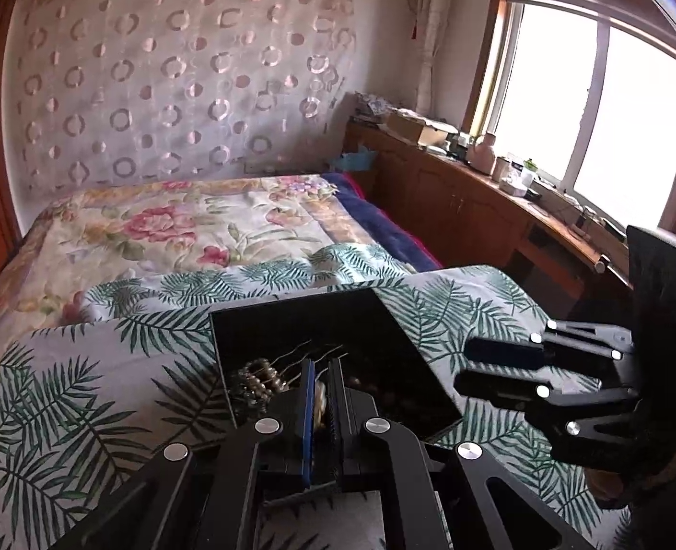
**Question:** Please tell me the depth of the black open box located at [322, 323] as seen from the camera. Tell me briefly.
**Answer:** 22 cm from the camera.

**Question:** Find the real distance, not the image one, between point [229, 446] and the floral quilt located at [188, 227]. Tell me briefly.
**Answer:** Roughly 94 cm.

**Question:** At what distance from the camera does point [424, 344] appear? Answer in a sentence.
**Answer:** The depth is 27 cm.

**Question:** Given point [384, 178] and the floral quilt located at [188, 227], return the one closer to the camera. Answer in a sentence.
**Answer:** The floral quilt located at [188, 227] sits closer.

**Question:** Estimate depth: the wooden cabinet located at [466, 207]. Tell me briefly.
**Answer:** 136 cm.

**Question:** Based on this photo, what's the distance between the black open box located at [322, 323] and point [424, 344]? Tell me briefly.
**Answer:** Looks like 11 cm.

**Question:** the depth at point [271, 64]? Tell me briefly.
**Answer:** 150 cm or so.

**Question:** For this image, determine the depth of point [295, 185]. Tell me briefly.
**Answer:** 129 cm from the camera.

